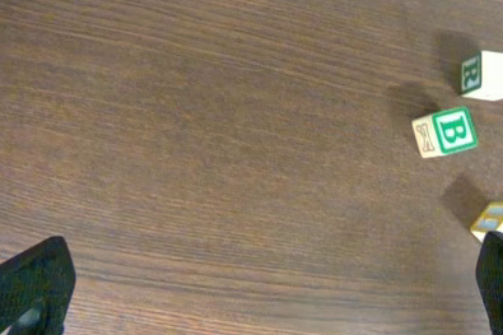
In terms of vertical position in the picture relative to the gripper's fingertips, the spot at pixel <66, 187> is further up.
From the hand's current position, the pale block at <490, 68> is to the right.
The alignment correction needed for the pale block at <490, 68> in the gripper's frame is 16 centimeters to the right and 3 centimeters down.
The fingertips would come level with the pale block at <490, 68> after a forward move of 22 centimeters.
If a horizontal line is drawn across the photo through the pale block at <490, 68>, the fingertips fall below it.
